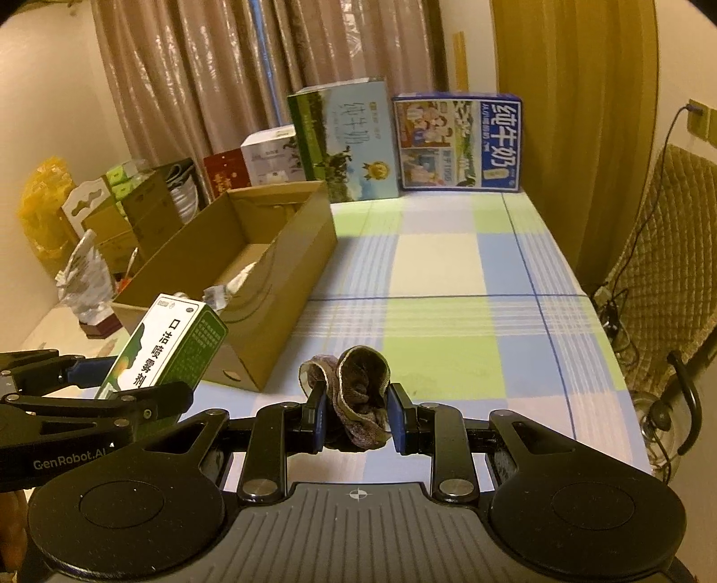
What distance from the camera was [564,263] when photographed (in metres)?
0.490

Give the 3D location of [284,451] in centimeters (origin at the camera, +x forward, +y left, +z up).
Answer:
(7.2, 1.7, -3.3)

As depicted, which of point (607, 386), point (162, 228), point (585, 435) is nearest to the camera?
point (585, 435)

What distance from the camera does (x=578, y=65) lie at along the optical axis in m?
0.513

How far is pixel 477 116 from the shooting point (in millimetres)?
592

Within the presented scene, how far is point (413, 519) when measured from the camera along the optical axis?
49 millimetres

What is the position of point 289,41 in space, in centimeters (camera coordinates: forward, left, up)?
(114.8, 31.8, 122.9)

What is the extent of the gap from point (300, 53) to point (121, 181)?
103.6 centimetres

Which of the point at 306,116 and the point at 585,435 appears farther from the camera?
the point at 306,116

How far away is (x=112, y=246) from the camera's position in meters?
1.094

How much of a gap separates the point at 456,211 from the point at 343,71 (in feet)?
3.666

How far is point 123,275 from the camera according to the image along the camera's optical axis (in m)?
1.141

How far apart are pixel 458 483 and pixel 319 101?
70.3cm

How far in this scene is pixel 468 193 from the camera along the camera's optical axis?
2.330ft

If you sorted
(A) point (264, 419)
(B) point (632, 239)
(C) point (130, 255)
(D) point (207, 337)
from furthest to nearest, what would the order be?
1. (C) point (130, 255)
2. (B) point (632, 239)
3. (D) point (207, 337)
4. (A) point (264, 419)

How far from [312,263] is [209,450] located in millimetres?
468

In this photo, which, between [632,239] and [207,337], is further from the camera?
[632,239]

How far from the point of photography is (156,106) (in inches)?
54.88

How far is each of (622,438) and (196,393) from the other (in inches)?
20.79

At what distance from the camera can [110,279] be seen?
1.065 metres

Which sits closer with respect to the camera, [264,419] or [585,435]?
[264,419]

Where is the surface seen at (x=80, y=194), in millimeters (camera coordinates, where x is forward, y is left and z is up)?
(1119, 1330, 555)

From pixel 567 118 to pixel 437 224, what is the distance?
48.6cm
